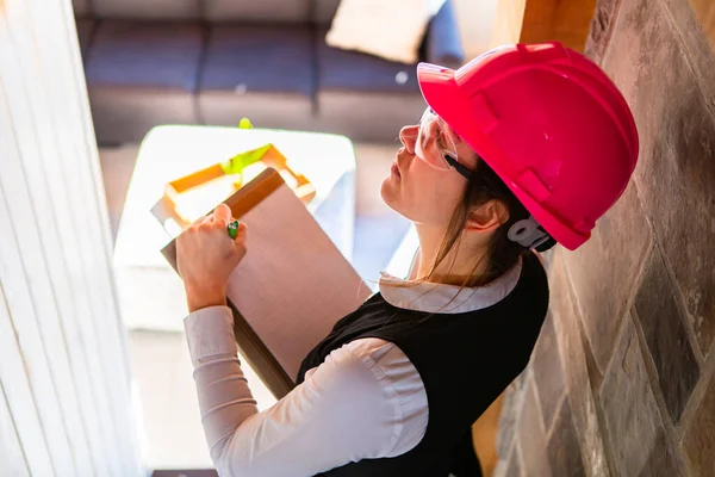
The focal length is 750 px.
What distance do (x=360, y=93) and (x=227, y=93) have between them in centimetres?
52

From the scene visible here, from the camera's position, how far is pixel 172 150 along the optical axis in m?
2.54

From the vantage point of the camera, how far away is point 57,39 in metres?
0.91

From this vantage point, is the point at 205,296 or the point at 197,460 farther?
the point at 197,460

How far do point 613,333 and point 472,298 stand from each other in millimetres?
257

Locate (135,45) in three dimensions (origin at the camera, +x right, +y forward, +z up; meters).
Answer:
(-0.92, 3.10, 0.80)

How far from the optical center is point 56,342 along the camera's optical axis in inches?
42.4

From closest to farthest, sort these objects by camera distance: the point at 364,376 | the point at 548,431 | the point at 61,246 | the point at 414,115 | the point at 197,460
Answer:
1. the point at 364,376
2. the point at 61,246
3. the point at 548,431
4. the point at 197,460
5. the point at 414,115

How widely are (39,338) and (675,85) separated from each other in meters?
0.89

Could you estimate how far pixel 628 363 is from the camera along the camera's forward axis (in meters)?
1.01

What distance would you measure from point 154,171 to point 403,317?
1.70m

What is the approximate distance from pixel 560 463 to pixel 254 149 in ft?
4.43

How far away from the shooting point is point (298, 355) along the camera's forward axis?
116 centimetres

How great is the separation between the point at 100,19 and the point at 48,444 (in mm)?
2585

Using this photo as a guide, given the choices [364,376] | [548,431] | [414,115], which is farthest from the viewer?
[414,115]

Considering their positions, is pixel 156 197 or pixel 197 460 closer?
pixel 197 460

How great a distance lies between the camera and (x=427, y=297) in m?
0.96

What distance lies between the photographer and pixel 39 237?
3.17 feet

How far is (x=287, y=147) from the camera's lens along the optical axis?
8.46ft

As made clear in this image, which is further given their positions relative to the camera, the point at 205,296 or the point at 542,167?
the point at 205,296

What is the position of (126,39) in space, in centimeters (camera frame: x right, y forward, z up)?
(-97, 313, 83)

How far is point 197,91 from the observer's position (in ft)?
9.59

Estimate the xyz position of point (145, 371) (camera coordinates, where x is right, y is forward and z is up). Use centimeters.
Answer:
(-63, 221, -39)
